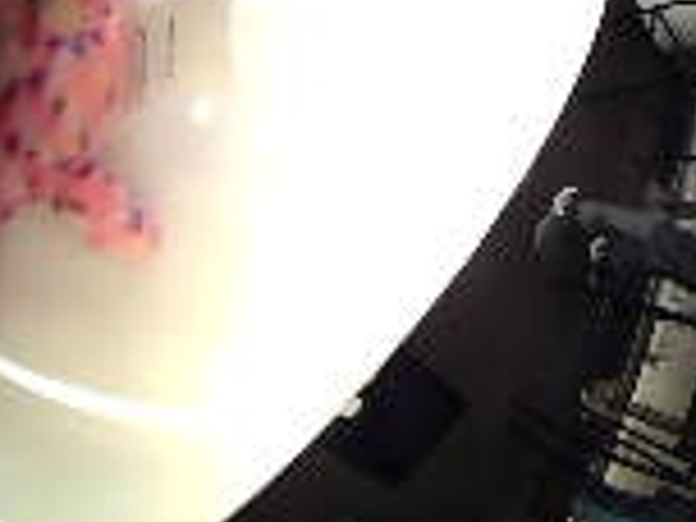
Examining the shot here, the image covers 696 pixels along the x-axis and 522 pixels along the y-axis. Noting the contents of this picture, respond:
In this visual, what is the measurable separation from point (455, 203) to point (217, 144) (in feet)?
0.309

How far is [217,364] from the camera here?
125 millimetres

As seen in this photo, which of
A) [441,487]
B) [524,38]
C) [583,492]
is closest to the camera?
[524,38]

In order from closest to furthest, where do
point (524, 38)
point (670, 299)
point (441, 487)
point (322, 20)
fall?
point (322, 20) < point (524, 38) < point (441, 487) < point (670, 299)

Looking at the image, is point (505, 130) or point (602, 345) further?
point (602, 345)

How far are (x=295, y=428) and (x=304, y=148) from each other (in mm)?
105

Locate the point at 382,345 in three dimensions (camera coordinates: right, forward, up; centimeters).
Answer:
(1.3, 14.2, -3.5)

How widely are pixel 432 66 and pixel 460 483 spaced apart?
138.2cm

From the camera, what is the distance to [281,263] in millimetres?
126

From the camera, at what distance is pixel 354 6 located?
0.380ft

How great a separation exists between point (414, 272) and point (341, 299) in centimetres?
3.2

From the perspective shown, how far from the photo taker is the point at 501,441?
3.769 ft

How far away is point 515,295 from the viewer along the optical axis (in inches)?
42.07

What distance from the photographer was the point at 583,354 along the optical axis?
1.246m

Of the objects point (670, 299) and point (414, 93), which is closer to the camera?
point (414, 93)

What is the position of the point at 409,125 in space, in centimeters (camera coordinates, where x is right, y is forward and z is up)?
(2.1, 13.0, 5.3)

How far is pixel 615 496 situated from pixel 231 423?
1.099 metres

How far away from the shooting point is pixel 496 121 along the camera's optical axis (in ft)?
0.456

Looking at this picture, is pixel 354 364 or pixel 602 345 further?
pixel 602 345

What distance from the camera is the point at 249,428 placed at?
0.431 ft

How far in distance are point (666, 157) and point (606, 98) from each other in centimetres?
74.2

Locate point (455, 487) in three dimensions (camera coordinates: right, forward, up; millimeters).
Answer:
(320, 1102, -855)

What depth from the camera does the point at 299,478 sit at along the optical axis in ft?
2.990
